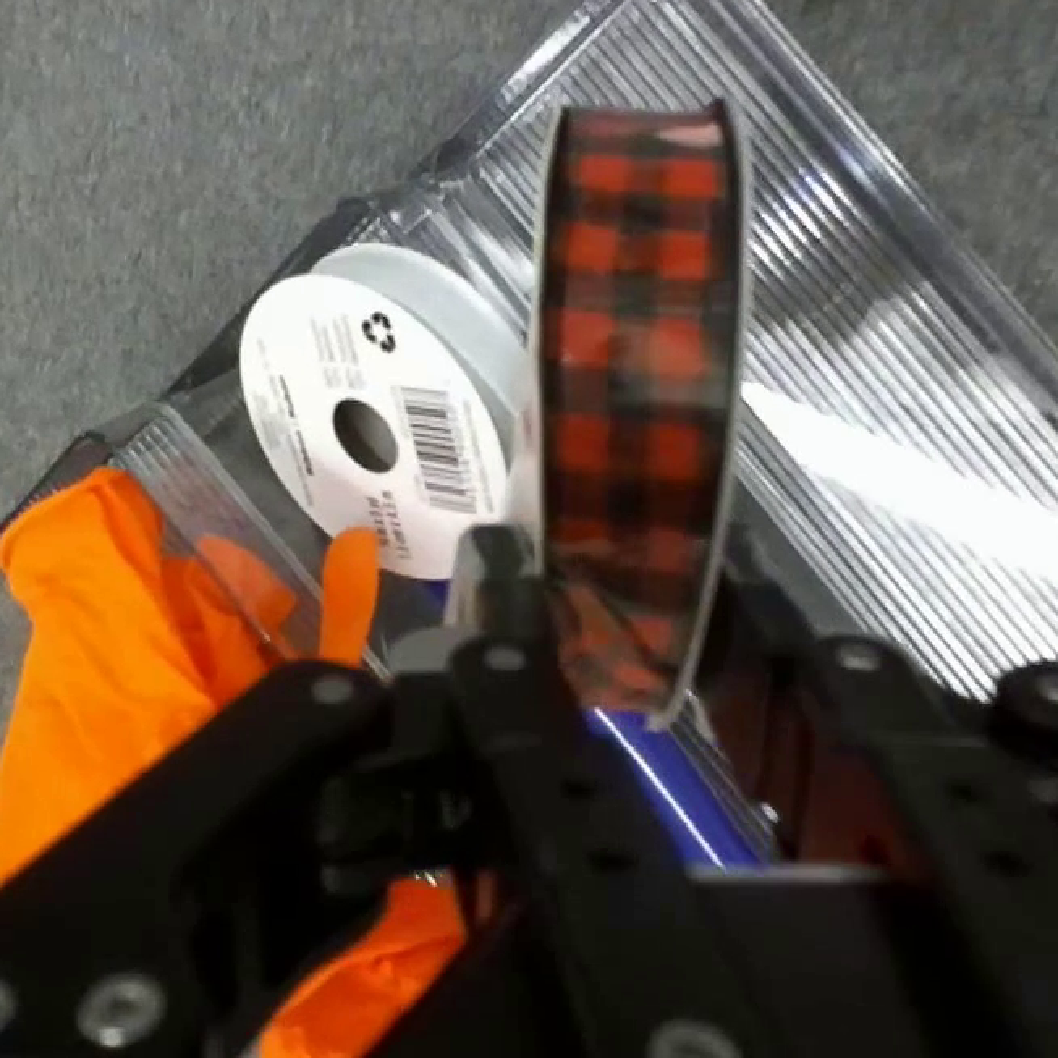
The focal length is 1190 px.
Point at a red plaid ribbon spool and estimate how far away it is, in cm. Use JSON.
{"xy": [641, 292], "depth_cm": 14.5}
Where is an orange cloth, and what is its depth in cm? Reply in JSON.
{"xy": [146, 655], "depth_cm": 25.7}
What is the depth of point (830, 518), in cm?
30.7
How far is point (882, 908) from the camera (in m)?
0.09
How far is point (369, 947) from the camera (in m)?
0.29
